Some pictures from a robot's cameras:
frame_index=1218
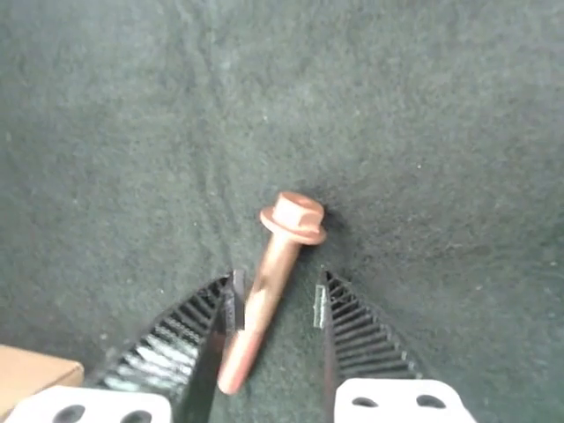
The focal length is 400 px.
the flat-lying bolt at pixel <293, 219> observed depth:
13.0 cm
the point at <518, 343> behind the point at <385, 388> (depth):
5.1 cm
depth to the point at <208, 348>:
9.7 cm
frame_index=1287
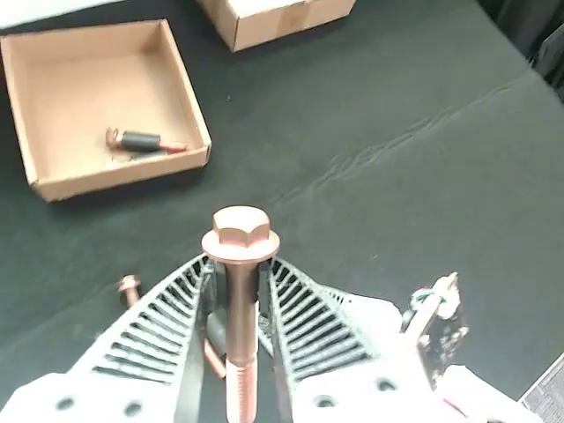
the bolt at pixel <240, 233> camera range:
12.1 cm
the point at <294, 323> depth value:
9.9 cm
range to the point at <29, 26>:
46.8 cm
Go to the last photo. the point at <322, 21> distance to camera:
57.4 cm
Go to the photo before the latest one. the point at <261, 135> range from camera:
14.2 cm
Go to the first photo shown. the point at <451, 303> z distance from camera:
12.8 cm
